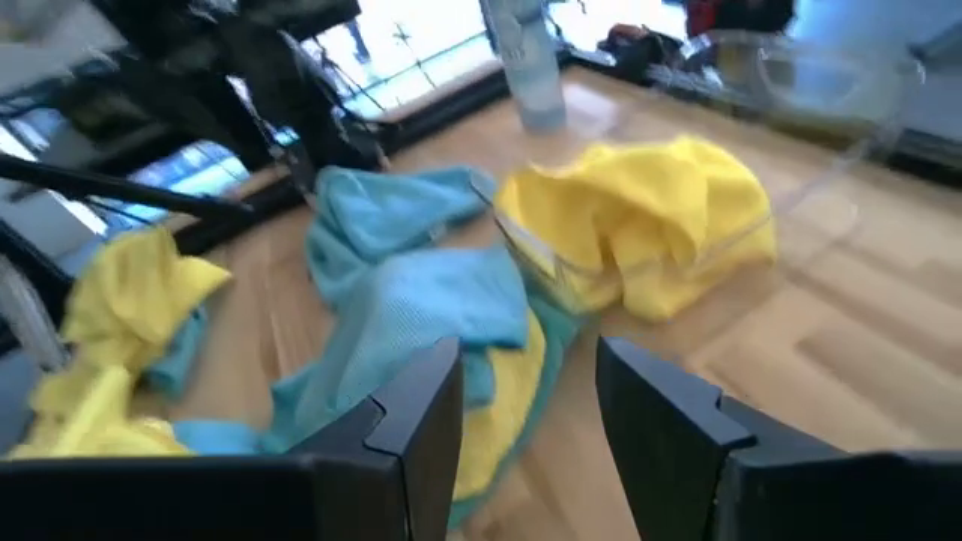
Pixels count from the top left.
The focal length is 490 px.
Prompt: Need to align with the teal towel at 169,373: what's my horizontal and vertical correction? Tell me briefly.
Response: 29.3 centimetres to the left and 17.7 centimetres down, roughly.

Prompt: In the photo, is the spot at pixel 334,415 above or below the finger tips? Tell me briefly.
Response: In the photo, the spot at pixel 334,415 is below the finger tips.

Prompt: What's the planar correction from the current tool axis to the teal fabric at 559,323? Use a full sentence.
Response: Move the gripper 3.5 centimetres to the right and 8.6 centimetres down.

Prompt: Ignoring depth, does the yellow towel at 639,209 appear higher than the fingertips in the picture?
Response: Yes.

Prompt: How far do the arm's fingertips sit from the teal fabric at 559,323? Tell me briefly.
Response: roughly 21.0 centimetres

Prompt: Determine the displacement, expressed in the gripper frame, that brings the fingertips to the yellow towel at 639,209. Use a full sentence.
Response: Move 9.3 centimetres to the right, 2.2 centimetres down and 23.5 centimetres forward.

